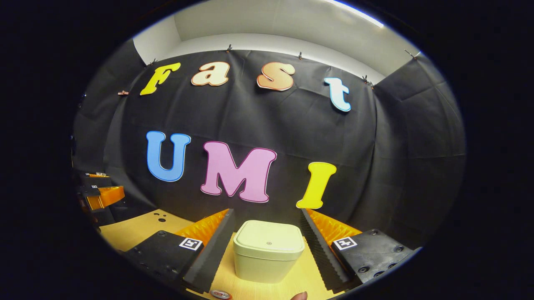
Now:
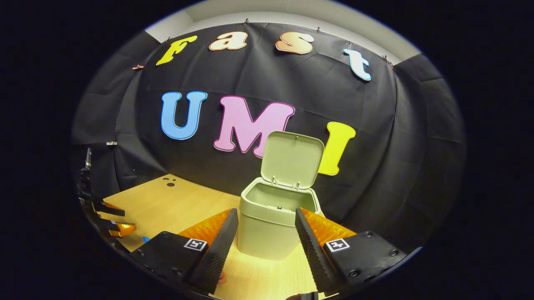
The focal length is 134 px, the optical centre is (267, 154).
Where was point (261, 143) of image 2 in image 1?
[246, 188]
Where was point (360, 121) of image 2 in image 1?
[340, 156]
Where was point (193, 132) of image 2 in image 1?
[180, 176]
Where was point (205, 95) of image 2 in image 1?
[188, 138]
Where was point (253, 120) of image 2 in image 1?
[236, 166]
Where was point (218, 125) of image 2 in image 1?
[204, 170]
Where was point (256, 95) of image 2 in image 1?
[239, 140]
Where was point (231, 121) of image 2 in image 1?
[216, 168]
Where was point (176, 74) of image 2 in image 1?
[159, 110]
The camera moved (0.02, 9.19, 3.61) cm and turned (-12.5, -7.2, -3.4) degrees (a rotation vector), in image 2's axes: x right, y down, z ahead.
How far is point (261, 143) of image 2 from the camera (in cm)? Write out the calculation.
In image 1: (246, 188)
Lens distortion: too large to triangulate
Estimated depth ≈ 61.3 cm
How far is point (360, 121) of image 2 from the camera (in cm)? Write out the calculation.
In image 1: (340, 156)
Lens distortion: too large to triangulate
Estimated depth ≈ 52.6 cm
